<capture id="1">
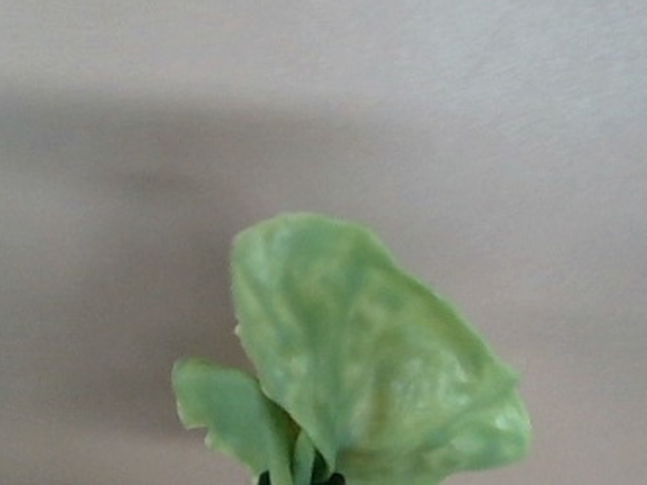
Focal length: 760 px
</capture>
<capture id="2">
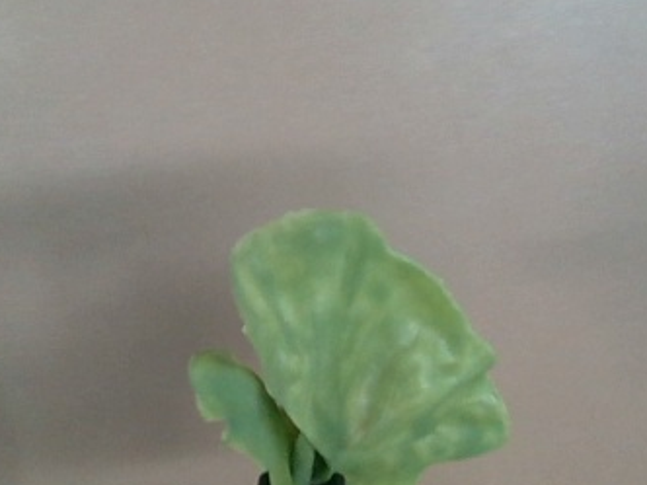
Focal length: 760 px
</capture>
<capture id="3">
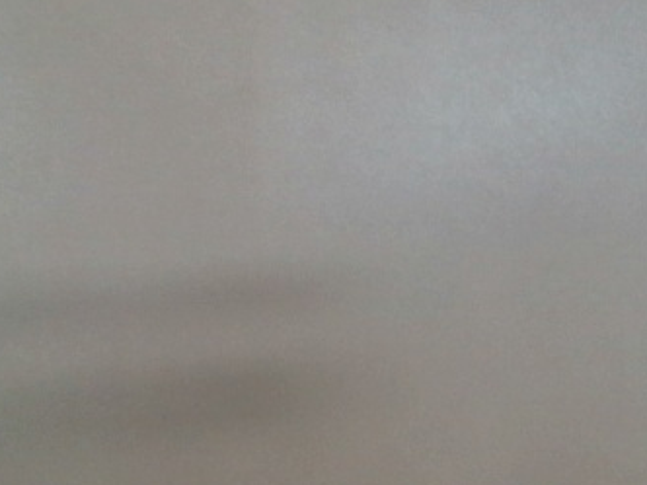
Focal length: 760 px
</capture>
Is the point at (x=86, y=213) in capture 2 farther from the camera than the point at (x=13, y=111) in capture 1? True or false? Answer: True.
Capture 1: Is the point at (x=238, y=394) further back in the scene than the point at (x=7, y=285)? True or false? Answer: False.
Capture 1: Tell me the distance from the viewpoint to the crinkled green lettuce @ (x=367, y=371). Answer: Approximately 5.9 inches.
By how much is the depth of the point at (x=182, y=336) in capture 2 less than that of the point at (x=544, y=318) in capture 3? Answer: 9.2 inches.
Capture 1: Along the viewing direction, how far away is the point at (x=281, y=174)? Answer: Approximately 12.0 inches.
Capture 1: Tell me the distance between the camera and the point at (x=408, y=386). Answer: Approximately 5.9 inches.
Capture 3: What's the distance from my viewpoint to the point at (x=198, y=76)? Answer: Approximately 23.7 inches.
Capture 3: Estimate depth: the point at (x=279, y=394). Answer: Approximately 24.5 inches.
